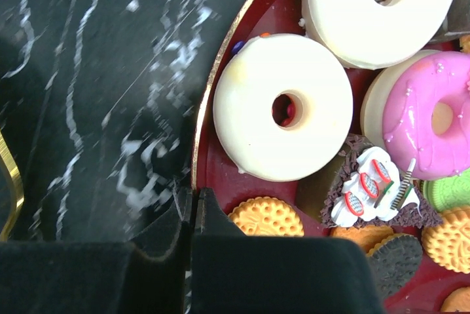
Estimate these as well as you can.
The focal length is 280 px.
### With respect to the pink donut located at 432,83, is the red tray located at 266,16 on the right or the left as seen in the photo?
Left.

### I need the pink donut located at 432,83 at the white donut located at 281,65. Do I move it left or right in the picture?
Left.

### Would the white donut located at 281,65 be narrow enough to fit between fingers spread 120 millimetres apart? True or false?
True.

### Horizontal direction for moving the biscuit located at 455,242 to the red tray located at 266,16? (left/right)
Left.

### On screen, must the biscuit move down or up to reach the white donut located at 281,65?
Up.

